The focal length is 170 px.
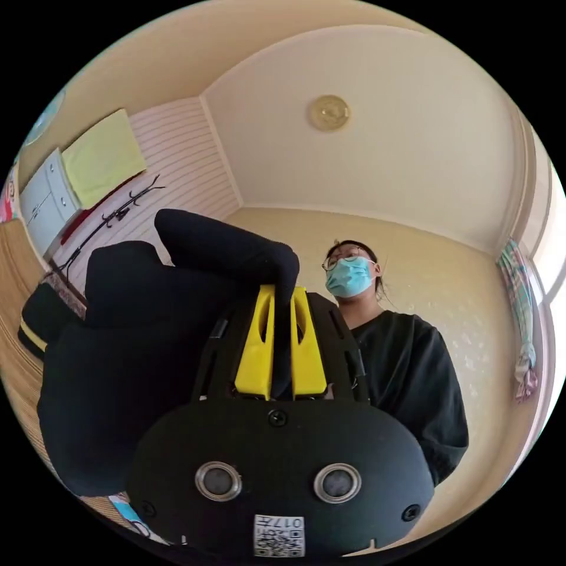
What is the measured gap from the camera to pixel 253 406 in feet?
0.160

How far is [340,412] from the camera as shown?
4.6 centimetres
